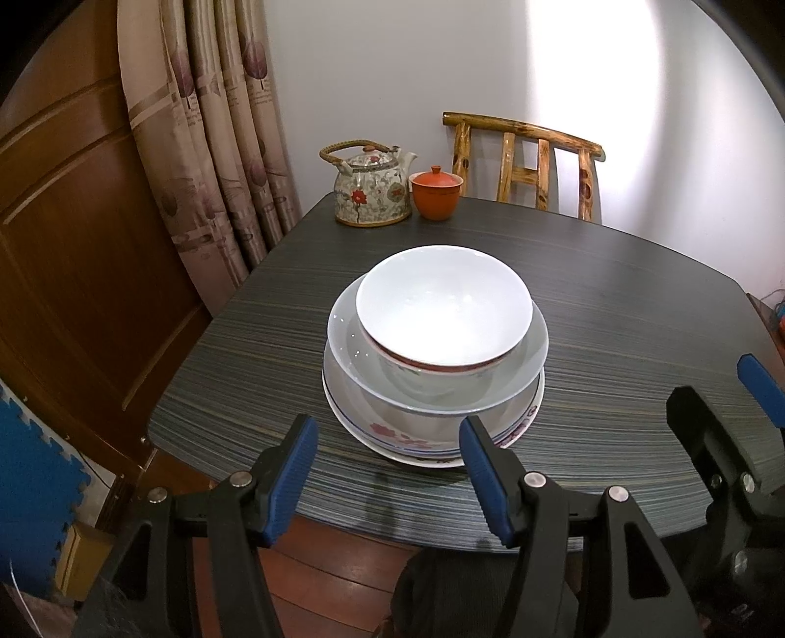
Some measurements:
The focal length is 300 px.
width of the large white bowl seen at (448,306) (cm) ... 11.1
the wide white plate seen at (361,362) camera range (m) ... 0.178
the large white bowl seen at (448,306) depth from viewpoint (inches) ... 7.9
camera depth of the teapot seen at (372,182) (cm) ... 41.7
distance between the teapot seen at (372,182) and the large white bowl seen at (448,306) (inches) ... 12.2
